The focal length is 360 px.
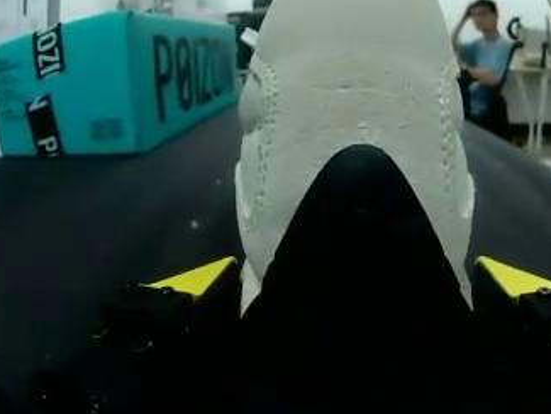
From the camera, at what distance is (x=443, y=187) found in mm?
77

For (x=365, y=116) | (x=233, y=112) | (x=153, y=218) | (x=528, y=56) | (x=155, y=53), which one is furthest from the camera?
(x=528, y=56)

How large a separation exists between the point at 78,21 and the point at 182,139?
0.641ft

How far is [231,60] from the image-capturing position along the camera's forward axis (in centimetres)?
66.3

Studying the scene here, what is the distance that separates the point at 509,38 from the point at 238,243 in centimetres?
232.8

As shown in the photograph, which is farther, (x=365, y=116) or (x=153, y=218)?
(x=153, y=218)

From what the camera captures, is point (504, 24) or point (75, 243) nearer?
point (75, 243)

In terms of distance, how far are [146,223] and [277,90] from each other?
0.173 metres

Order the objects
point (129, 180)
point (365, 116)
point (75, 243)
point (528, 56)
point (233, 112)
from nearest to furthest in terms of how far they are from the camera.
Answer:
point (365, 116) < point (75, 243) < point (129, 180) < point (233, 112) < point (528, 56)

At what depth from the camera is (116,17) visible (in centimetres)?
31.7

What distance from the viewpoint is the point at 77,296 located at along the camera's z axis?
0.503ft

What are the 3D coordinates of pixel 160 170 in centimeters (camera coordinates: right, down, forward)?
(-11.0, -3.0, 32.6)

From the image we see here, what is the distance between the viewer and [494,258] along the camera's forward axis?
0.484 ft

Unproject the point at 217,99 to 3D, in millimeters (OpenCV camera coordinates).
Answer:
(-106, -183, 605)

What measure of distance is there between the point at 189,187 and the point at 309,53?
0.218 meters

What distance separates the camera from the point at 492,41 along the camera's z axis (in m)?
1.702

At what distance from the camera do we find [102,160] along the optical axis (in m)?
0.371

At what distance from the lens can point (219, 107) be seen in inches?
24.09

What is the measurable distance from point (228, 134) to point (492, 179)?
0.315 meters

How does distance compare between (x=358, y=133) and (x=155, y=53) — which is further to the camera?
(x=155, y=53)

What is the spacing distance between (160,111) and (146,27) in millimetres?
100

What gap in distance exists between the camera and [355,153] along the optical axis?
69mm

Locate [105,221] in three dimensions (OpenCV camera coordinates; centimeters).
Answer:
(-11.8, 1.4, 22.9)
